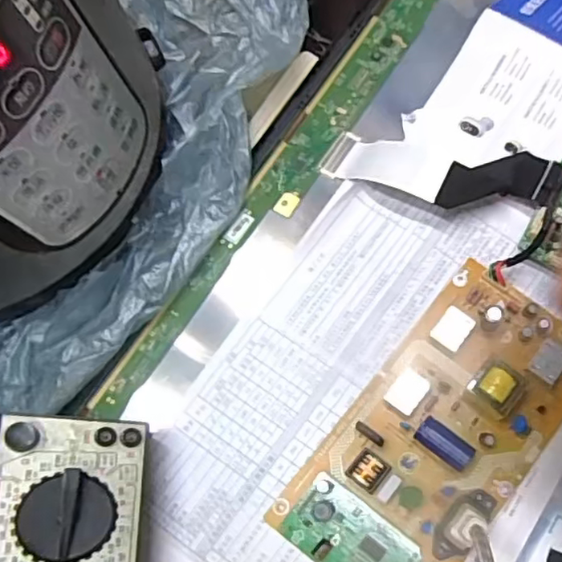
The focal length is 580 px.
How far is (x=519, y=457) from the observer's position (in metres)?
0.329

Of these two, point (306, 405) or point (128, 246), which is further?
point (128, 246)

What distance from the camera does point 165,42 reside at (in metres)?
0.494

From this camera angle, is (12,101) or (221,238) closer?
(12,101)

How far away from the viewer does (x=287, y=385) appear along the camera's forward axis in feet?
1.243

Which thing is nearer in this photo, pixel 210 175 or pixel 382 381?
pixel 382 381

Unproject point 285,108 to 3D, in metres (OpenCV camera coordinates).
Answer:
(0.009, -0.125, 0.471)

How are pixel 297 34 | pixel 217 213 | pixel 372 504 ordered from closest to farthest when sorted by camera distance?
pixel 372 504
pixel 217 213
pixel 297 34

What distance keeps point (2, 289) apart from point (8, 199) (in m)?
0.098

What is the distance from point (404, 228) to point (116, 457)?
23.0cm

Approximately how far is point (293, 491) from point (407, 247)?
0.581 ft

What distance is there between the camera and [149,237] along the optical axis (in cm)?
43.1

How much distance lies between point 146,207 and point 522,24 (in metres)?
0.295

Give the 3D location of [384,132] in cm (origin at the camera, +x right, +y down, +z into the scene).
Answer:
(7.8, -10.5, 43.5)

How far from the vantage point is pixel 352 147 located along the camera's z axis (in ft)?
1.436

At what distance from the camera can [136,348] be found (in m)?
0.411

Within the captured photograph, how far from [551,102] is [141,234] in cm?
30.0

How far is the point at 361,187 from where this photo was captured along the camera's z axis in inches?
16.33

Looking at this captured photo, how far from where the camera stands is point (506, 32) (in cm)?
42.5

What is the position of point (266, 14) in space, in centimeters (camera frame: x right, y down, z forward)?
(-0.4, -18.7, 46.5)

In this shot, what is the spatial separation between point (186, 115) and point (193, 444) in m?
0.224

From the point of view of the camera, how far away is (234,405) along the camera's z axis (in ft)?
1.250

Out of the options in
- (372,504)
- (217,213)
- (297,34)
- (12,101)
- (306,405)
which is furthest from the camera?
(297,34)
